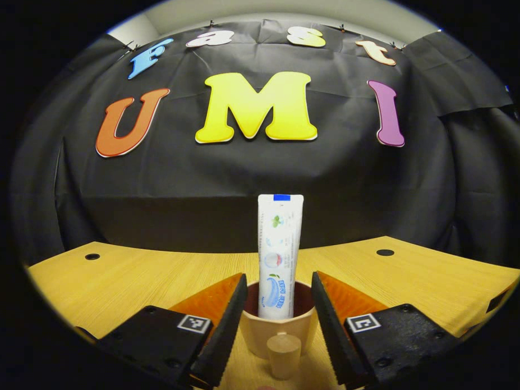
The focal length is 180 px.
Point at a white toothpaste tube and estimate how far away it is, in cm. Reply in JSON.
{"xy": [280, 206], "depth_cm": 13.4}
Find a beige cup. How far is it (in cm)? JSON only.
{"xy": [260, 328], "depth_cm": 10.1}
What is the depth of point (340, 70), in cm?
48.0
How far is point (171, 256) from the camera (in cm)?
36.3
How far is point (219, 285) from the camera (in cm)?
11.4
